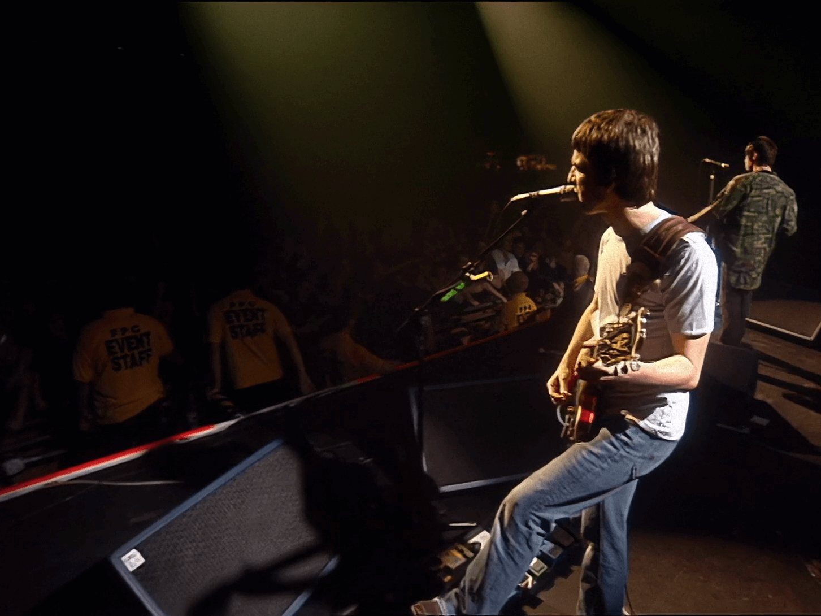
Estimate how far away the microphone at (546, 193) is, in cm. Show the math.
Edges: (509, 201), (574, 187)
True span parallel to the image plane ≈ 22.4 cm
Apparent span = √((574 − 509)² + (201 − 187)²) = 66 px
Focal length ≈ 550 px
Distance = focal length × true span / apparent span = 550 × 22.4 / 66 = 186.7 cm
